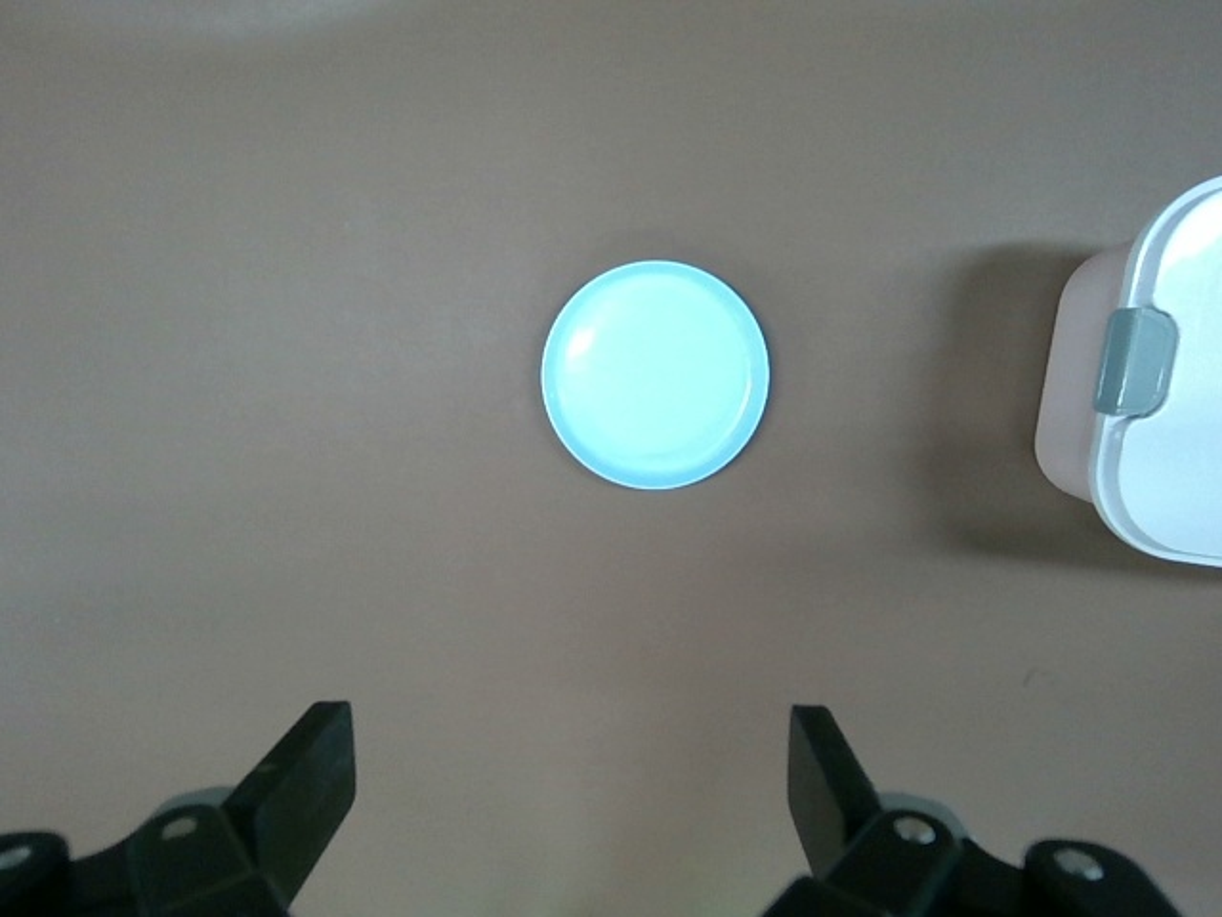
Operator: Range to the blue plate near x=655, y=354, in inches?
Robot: 24 in
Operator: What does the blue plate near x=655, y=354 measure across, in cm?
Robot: 19 cm
